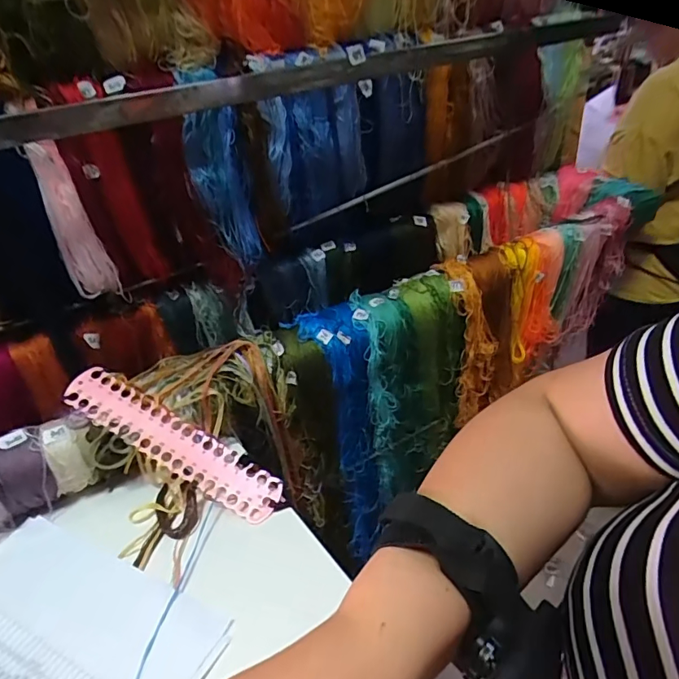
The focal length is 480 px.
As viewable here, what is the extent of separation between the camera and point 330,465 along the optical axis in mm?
754

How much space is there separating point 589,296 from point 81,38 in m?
0.969

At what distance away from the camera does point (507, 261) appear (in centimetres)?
82.1

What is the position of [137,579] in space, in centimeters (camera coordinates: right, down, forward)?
(-21.2, 25.2, 50.2)

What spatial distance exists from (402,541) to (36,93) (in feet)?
2.131

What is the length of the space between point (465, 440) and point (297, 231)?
0.578 metres

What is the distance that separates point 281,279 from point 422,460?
1.373 feet

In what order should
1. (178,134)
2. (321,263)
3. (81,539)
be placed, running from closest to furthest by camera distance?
(81,539) < (178,134) < (321,263)

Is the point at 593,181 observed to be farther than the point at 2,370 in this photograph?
Yes

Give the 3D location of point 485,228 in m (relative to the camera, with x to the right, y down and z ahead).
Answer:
(0.298, -0.227, 0.975)

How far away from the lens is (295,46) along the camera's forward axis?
723 mm

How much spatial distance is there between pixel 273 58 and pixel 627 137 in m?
0.770

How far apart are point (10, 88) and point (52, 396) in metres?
0.404

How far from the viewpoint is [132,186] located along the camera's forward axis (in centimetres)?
65.5

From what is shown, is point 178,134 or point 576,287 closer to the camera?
point 178,134

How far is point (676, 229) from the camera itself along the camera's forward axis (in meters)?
1.089

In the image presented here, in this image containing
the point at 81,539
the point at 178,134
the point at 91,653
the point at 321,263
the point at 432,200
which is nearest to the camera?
the point at 91,653

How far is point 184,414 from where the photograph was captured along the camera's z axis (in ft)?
1.993

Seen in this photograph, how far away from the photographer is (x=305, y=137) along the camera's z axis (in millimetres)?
740

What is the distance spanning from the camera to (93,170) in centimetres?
62.5

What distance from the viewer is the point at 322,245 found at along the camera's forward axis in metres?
0.845

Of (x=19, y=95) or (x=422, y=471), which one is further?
(x=422, y=471)

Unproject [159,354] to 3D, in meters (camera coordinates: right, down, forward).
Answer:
(-0.281, 0.024, 0.749)
